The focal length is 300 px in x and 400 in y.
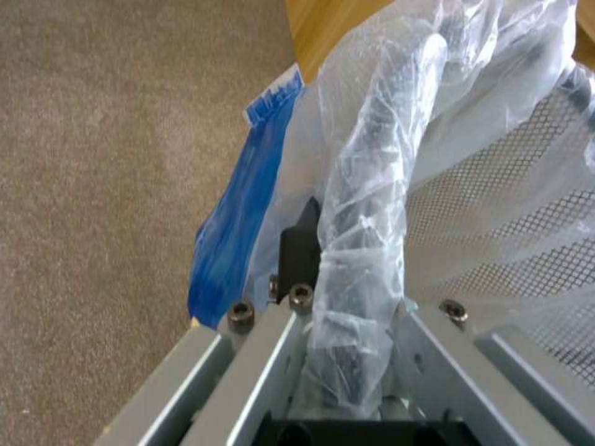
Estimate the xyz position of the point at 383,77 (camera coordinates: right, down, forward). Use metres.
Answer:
(0.028, -0.034, 0.096)

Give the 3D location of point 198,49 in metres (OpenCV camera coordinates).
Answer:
(-0.182, -0.242, 0.566)

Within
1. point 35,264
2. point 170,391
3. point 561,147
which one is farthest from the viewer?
point 35,264

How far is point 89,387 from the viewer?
1.147ft

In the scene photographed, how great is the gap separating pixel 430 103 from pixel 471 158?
0.114 meters

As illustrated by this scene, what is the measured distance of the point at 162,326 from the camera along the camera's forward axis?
408 millimetres

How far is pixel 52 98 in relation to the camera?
410 mm

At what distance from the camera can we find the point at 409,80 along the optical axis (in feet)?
0.319

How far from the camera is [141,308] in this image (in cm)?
39.9

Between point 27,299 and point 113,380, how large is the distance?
116mm

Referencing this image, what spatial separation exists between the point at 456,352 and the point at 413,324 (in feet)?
0.046

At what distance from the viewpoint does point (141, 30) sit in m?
0.512

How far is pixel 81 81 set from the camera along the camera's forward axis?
0.438 meters

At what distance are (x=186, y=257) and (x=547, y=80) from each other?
0.426 m

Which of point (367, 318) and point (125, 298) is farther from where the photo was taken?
point (125, 298)

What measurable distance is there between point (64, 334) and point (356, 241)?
0.397 metres

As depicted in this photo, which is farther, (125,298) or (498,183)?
(125,298)

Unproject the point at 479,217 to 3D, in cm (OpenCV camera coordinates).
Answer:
(12.8, -0.2, 21.2)

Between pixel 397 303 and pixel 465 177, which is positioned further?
pixel 465 177

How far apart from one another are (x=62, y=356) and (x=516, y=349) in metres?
0.430

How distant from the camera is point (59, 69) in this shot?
426 mm

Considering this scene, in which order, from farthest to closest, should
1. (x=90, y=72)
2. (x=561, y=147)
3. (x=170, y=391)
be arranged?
(x=90, y=72) → (x=561, y=147) → (x=170, y=391)

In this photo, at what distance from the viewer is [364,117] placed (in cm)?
9.8
